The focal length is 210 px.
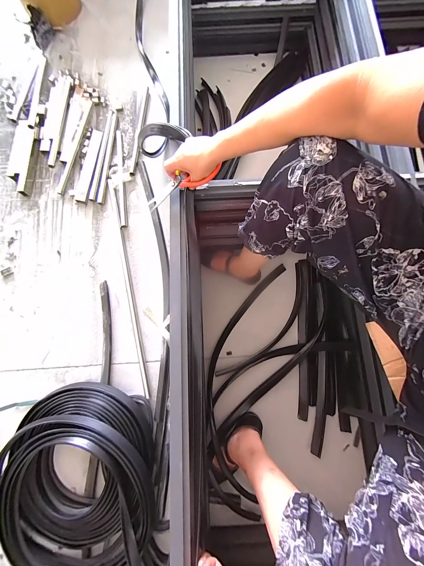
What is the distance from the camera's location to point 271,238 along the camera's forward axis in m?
0.44

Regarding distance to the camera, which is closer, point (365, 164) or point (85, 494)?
point (365, 164)

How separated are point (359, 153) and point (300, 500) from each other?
1.952 feet

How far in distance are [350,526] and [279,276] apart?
0.61 metres

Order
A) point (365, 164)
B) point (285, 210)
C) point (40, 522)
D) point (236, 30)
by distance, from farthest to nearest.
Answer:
point (236, 30) → point (40, 522) → point (285, 210) → point (365, 164)

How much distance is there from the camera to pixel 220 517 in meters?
0.65

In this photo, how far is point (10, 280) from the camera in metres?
0.78

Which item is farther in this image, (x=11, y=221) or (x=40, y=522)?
(x=11, y=221)

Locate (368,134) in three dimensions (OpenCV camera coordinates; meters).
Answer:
(0.184, -0.174, 0.246)

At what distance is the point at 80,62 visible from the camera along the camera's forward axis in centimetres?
98.8

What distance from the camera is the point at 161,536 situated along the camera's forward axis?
636 millimetres

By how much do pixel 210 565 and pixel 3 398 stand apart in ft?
2.52

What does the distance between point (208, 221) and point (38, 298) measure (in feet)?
2.24

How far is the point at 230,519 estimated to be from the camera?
2.133 feet

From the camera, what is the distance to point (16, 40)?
1011 millimetres

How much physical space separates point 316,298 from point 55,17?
1.75 metres

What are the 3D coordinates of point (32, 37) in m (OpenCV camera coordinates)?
(-0.860, -1.175, 1.005)

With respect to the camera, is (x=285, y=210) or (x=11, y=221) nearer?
(x=285, y=210)

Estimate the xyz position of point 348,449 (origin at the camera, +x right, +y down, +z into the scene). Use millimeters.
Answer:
(434, 530, 668)

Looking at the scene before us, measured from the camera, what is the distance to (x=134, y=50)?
3.294 ft

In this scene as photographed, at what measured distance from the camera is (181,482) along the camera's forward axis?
0.40m

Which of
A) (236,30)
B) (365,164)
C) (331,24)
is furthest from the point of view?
(236,30)

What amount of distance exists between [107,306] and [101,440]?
1.326ft
